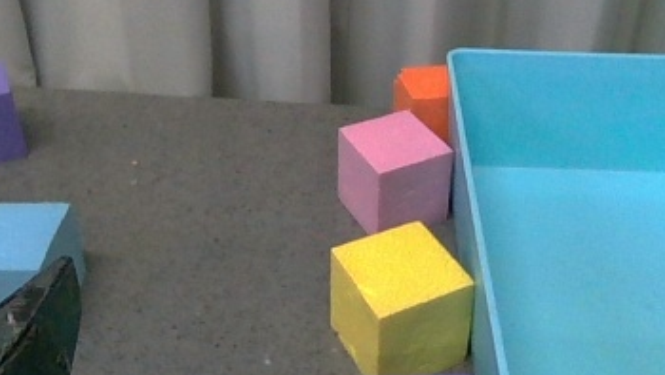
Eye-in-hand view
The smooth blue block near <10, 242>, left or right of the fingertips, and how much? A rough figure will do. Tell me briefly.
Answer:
Just about 7 inches left.
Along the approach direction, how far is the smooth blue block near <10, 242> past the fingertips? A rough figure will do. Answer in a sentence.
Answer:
That'd be 10 inches.
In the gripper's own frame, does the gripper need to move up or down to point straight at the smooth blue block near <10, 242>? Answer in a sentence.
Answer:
Move the gripper down.
